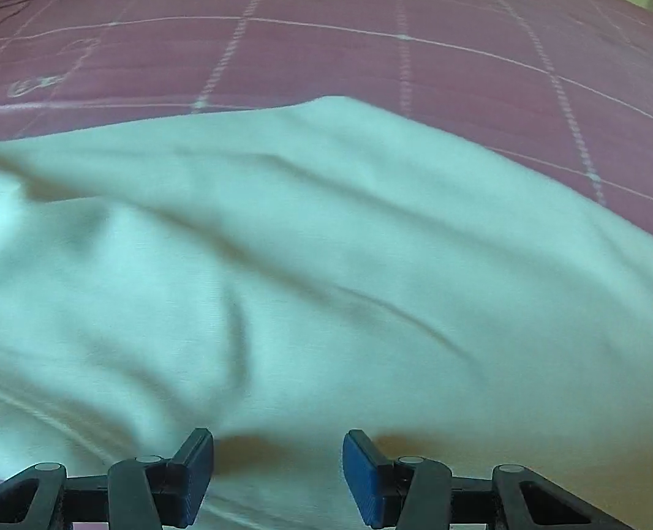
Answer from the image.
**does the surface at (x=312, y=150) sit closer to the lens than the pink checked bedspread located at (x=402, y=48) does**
yes

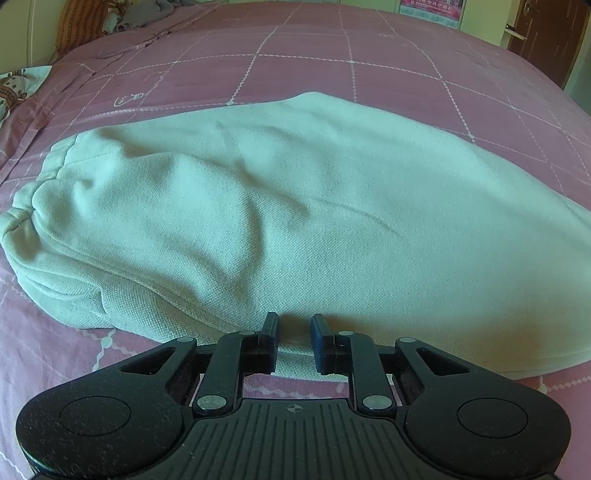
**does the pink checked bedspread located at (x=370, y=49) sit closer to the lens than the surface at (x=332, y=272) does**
no

